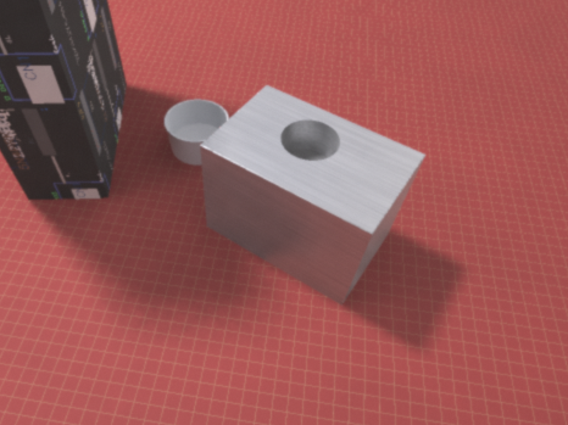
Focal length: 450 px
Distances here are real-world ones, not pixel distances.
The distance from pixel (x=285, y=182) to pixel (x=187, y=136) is 0.150 meters.
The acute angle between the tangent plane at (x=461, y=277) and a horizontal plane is 0 degrees.
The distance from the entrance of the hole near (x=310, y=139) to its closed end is 0.023 meters.
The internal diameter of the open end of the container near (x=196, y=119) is 0.046 meters.
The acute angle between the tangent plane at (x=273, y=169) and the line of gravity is 90 degrees.
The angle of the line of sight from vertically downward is 40 degrees.
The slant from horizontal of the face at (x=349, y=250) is 90 degrees.
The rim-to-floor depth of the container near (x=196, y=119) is 0.021 meters.
